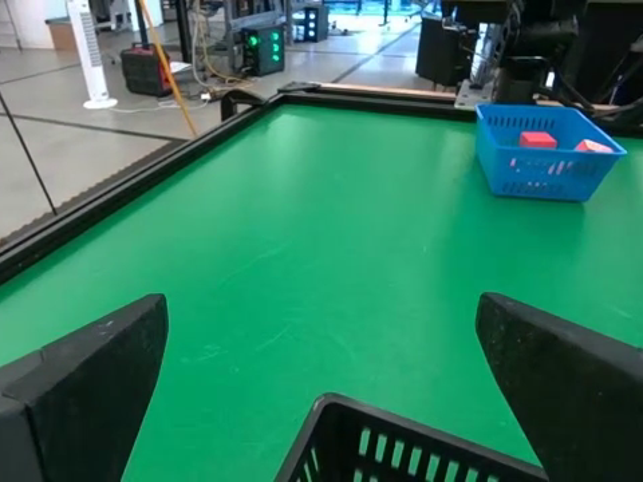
Seen from the camera, point (43,392) lies at a depth of 0.06 m.
From the lens, point (154,264) is about 0.36 m away.
In the comparison between point (373,328) and point (523,95), the closer to the camera is point (373,328).
The range from the camera to point (127,115) is 3.55 m.
